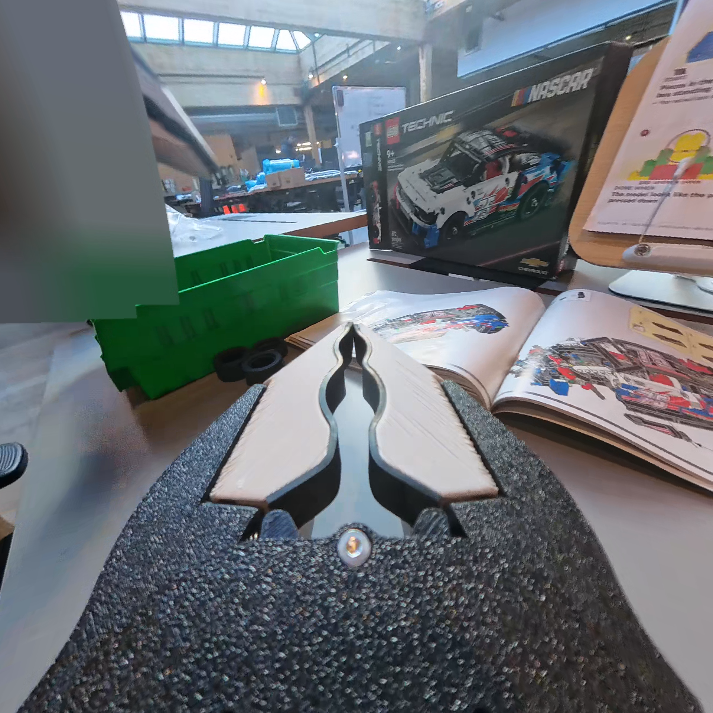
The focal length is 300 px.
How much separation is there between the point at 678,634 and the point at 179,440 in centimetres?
32.6

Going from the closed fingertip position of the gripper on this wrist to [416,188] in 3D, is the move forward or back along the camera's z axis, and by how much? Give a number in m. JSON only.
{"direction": "forward", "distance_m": 0.446}

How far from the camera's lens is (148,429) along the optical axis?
283mm

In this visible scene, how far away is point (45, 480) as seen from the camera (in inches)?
9.66

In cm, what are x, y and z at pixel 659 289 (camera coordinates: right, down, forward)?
(38.5, -8.6, 38.1)

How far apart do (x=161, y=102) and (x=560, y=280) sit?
0.52 m

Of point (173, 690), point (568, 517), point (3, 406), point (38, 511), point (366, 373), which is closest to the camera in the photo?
point (173, 690)

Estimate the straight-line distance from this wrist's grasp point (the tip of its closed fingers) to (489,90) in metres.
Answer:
0.49

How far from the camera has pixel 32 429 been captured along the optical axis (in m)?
1.49

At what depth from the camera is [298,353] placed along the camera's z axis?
1.217 feet

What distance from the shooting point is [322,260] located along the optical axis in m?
0.40

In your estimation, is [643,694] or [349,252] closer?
[643,694]

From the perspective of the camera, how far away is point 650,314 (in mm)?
288

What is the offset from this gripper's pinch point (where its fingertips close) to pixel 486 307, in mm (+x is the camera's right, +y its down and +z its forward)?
(143, -40, 175)

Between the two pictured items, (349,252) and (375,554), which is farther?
(349,252)

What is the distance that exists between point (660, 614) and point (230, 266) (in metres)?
0.57

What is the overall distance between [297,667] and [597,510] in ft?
0.66

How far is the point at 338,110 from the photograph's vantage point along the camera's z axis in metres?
2.67

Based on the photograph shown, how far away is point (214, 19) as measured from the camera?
4169mm

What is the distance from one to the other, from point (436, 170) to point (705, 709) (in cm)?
64.1

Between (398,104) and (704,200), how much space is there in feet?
12.11

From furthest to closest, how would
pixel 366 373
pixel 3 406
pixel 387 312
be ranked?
1. pixel 3 406
2. pixel 387 312
3. pixel 366 373

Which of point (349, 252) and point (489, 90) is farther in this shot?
point (349, 252)

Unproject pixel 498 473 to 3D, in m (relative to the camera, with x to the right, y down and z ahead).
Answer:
(0.033, 0.027, 0.069)

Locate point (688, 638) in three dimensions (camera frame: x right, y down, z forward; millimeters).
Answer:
(138, 117, 124)

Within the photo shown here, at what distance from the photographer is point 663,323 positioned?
0.28 m

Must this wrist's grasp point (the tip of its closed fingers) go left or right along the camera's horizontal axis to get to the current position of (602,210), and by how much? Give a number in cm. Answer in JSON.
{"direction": "right", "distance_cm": 27.8}
